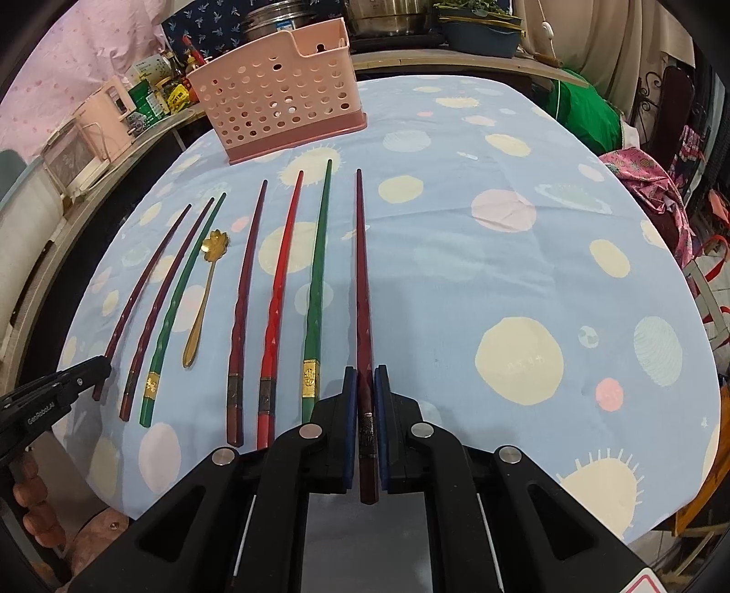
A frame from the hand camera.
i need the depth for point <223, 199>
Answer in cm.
25.7 cm.
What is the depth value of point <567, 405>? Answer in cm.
10.5 cm.
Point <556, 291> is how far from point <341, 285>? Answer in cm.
12.7 cm.
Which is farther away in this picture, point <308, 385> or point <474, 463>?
Point <308, 385>.
